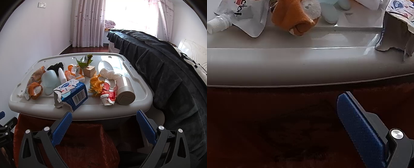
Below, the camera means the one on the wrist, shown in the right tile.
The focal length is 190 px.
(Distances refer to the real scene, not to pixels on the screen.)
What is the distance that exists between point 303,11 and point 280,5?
2.6 centimetres

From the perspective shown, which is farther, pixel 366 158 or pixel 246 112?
pixel 246 112

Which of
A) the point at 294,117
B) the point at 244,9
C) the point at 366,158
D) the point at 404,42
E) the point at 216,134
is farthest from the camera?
the point at 294,117

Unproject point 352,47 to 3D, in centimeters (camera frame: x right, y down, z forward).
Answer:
(5.1, -4.2, 22.1)

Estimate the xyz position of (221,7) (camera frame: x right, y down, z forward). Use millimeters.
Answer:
(-115, -99, 208)

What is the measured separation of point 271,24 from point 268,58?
5.4cm

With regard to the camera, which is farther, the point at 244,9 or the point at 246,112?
the point at 246,112

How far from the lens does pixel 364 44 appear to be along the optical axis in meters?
0.236

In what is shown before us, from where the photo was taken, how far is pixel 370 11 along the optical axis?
0.277 meters

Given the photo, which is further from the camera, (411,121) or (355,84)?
(411,121)

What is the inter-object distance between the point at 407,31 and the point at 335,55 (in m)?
0.097

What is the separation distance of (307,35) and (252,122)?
0.550 feet

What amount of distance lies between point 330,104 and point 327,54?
0.094m

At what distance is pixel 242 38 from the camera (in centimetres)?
20.1

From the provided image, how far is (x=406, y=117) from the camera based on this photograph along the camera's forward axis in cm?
31.9

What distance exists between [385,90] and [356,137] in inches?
7.70

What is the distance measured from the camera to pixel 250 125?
11.82 inches

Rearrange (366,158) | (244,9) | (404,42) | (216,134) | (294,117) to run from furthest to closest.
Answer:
1. (294,117)
2. (216,134)
3. (404,42)
4. (244,9)
5. (366,158)

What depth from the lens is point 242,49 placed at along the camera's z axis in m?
0.187

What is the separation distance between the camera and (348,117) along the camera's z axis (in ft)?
0.355

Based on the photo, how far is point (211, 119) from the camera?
234 millimetres

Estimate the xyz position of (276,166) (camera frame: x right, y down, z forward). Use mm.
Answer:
(-71, 206, 428)

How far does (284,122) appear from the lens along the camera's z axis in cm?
30.4
